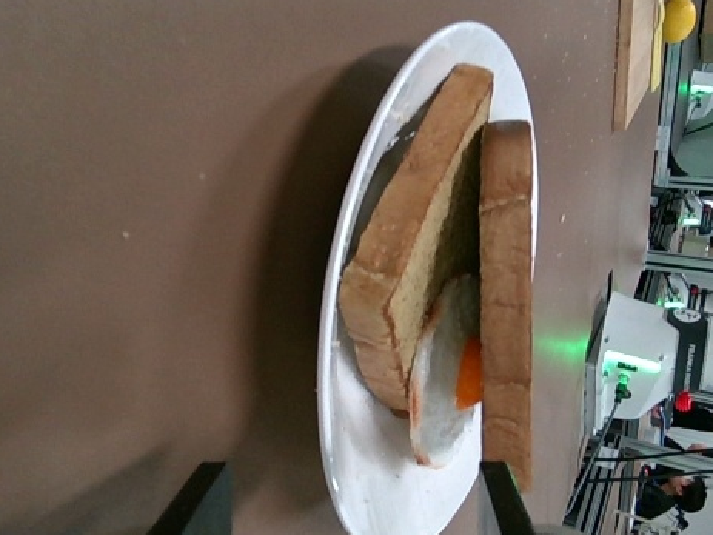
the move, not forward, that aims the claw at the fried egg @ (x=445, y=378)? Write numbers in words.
Right: three centimetres; up: one centimetre.
